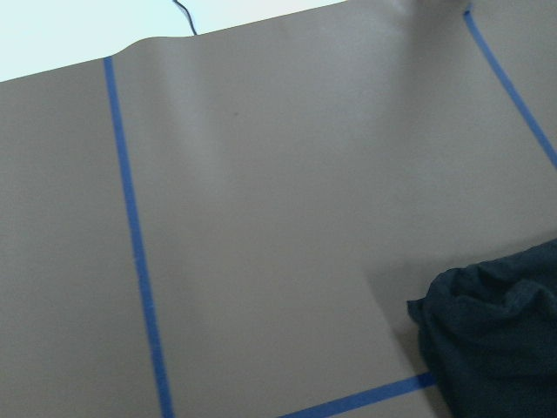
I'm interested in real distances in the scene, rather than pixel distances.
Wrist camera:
Straight-line distance, point column 46, row 232 to point column 456, row 239: 0.413 meters.
Between point column 540, row 360 and point column 76, row 311, the distance is 0.413 meters.
In this image, the depth of point column 53, row 162 is roughly 0.458 meters.
From point column 207, row 294 to point column 53, row 162 it is 0.243 meters.
Weighing point column 46, row 232 against point column 540, row 360 for camera distance, the nearer is point column 540, row 360.
